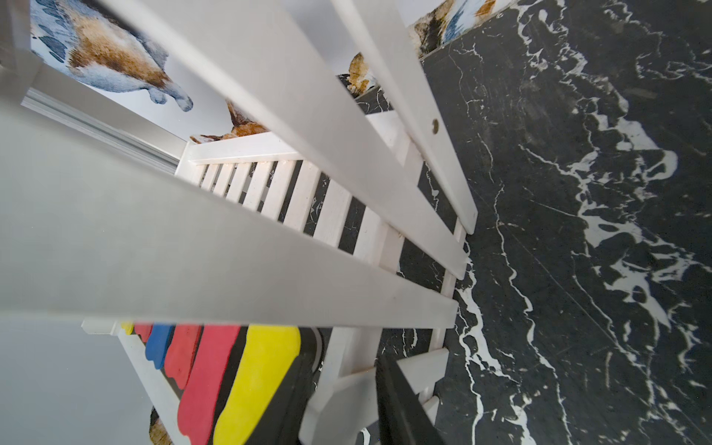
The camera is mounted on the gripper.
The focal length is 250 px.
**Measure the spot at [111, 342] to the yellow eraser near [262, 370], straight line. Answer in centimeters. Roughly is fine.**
About 42 cm apart.

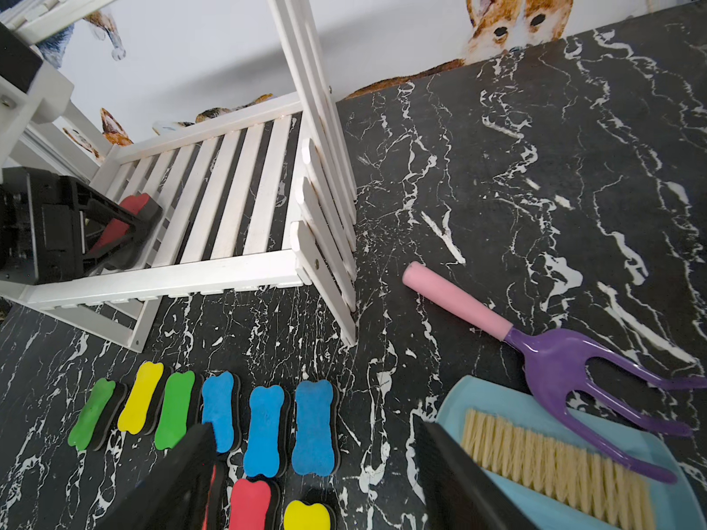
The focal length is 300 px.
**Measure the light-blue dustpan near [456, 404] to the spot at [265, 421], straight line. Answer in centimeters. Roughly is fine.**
About 17 cm apart.

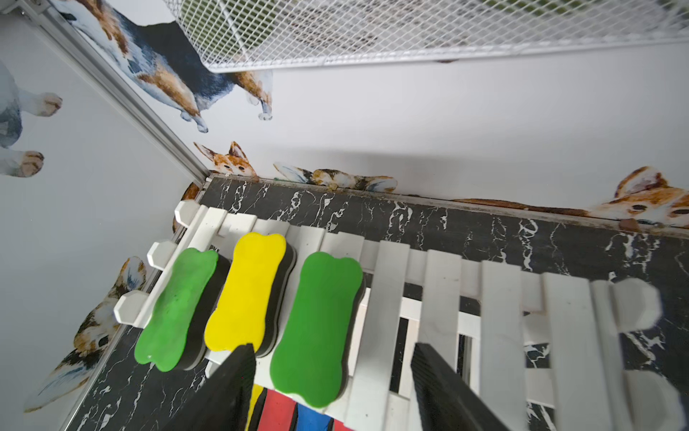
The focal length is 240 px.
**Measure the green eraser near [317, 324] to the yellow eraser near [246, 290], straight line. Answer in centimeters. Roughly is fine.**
About 5 cm apart.

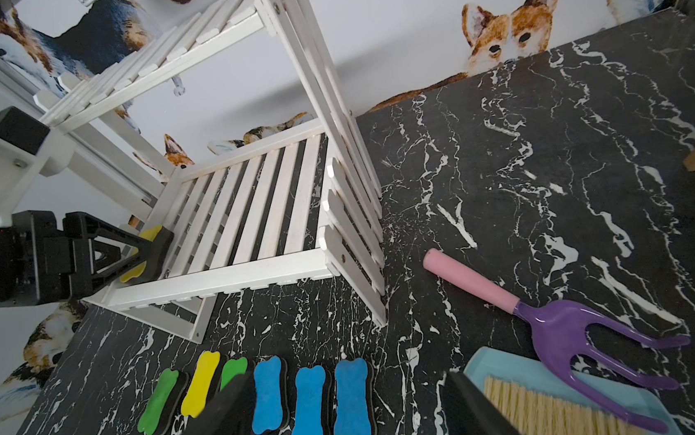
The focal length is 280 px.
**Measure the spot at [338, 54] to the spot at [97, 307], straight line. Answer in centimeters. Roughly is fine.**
About 70 cm apart.

